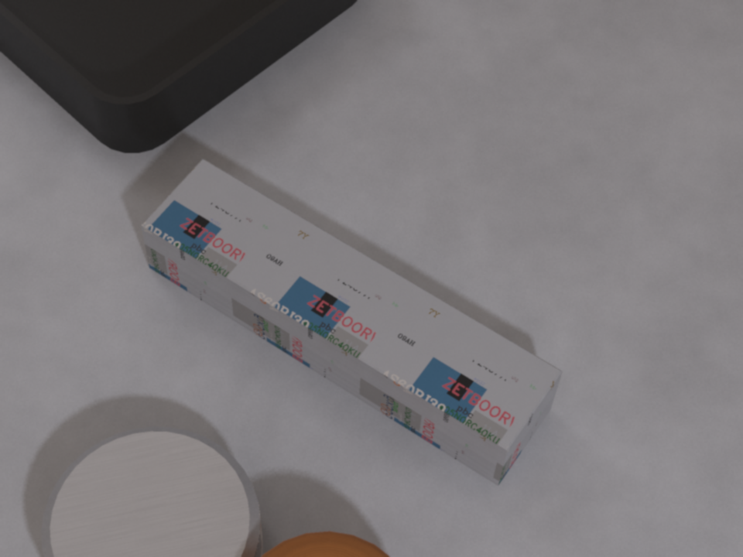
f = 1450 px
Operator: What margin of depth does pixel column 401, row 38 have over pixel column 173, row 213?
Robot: Around 10.4 centimeters.
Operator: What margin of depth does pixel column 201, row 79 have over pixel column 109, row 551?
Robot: Around 13.2 centimeters.
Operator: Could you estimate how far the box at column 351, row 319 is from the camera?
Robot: Around 60.8 centimeters.
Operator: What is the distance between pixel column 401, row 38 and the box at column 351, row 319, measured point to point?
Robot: Around 19.2 centimeters.
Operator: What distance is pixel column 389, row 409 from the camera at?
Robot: Around 61.9 centimeters.
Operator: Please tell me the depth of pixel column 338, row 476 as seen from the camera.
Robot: Around 61.2 centimeters.
